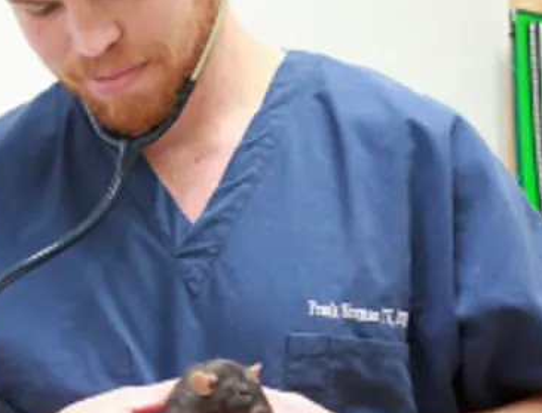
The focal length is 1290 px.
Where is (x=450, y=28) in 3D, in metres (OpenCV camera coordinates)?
(0.27, -0.27, 1.95)

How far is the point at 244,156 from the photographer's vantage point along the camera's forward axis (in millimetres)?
992

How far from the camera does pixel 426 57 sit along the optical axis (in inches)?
75.8

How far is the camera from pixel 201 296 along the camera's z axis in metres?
0.94

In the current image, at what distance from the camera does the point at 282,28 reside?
1792mm

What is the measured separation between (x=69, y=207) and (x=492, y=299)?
0.33m

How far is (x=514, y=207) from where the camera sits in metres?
0.99

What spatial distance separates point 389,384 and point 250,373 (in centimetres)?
15

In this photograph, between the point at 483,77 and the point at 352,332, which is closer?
the point at 352,332

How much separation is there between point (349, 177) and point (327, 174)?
0.06 feet

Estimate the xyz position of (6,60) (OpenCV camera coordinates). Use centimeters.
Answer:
(-32, -18, 154)

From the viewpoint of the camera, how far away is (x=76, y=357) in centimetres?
92

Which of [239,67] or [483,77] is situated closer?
[239,67]

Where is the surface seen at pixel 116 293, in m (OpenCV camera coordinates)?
(-0.11, 0.06, 0.95)

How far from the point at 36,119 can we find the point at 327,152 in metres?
0.24

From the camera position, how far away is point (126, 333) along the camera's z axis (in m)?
0.93

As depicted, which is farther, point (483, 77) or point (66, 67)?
point (483, 77)

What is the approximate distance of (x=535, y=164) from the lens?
187 cm

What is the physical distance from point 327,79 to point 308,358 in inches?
9.7

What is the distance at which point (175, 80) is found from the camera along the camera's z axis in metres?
0.95

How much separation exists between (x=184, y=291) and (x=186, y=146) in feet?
0.43
